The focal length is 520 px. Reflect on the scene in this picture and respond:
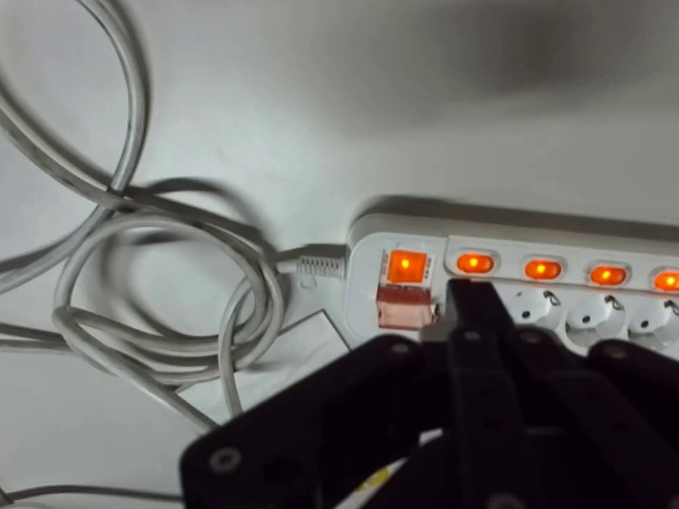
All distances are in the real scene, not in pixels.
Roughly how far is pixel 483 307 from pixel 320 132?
195mm

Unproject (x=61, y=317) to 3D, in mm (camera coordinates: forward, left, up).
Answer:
(322, 164, -38)

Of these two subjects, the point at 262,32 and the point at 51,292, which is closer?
the point at 262,32

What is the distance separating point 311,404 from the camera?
0.100 metres

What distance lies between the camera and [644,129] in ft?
1.007

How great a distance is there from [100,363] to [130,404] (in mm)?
59

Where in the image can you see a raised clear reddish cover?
[404,309]

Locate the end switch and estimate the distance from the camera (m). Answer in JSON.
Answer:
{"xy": [407, 265], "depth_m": 0.305}

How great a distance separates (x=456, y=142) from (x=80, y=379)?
0.304 m

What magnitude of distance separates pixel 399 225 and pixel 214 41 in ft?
0.475

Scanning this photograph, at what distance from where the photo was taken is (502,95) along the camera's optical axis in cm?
30.1

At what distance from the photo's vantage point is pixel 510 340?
0.408 ft

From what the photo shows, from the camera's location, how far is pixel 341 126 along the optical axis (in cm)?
30.9

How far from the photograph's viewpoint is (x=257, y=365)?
37.0 centimetres

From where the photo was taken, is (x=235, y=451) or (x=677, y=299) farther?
(x=677, y=299)

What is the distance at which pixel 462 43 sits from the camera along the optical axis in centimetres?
29.0

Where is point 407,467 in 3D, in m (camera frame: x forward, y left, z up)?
(0.087, -0.012, -0.036)

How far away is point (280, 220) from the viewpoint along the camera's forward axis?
333mm

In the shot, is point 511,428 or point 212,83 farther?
point 212,83
